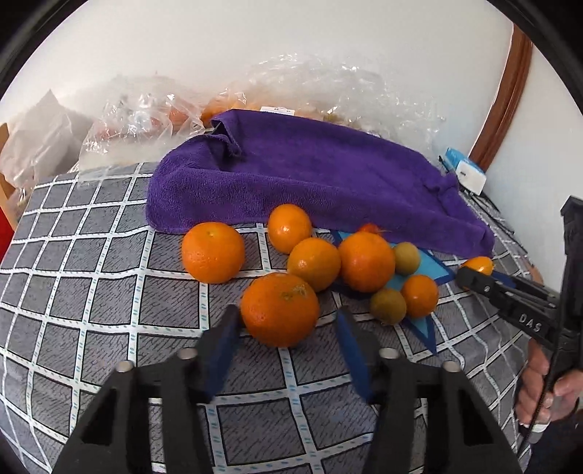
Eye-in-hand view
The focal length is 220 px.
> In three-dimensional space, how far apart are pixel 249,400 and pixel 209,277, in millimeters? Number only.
71
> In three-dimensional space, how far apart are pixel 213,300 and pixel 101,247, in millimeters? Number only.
105
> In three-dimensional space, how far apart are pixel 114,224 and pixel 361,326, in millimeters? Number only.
205
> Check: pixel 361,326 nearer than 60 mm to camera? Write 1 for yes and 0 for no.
0
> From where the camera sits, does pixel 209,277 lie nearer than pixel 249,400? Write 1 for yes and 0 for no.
0
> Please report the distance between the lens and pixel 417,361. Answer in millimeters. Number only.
117
